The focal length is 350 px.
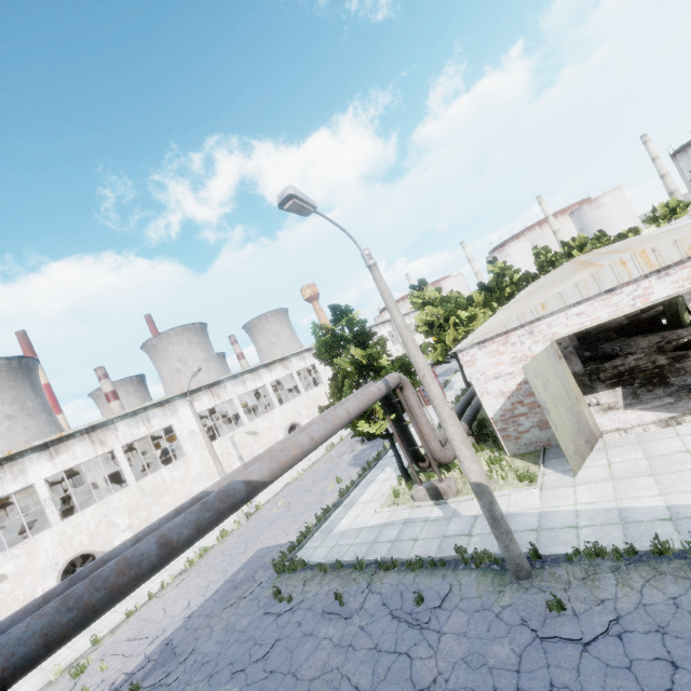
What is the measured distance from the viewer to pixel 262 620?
38.1 feet

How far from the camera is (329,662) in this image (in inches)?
341

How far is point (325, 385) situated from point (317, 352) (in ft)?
81.9

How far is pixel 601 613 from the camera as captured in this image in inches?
266

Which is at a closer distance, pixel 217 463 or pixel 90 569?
pixel 90 569

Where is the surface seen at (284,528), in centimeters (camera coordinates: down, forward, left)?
(977, 1845, 326)

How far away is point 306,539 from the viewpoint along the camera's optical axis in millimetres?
15656

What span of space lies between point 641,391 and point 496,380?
625 centimetres

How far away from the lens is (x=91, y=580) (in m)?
5.02

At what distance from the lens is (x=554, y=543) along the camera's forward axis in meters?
9.00

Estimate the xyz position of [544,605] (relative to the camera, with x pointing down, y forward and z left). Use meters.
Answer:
(5.63, 7.49, -4.32)

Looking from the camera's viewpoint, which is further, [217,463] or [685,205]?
[685,205]

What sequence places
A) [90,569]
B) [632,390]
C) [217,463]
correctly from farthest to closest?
[217,463] → [632,390] → [90,569]

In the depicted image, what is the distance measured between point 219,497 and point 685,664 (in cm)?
820

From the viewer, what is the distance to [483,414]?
21422 mm

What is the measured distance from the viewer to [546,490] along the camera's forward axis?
36.9 ft

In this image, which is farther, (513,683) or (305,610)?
(305,610)

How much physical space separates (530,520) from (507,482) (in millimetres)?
2621

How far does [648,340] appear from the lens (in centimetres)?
2009

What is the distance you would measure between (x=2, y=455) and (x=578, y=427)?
88.7ft

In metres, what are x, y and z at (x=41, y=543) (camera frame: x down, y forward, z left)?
(10.52, 18.34, 16.14)

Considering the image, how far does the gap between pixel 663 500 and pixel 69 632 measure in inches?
488

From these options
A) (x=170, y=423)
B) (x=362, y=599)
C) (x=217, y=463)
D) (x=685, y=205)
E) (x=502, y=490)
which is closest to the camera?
(x=362, y=599)
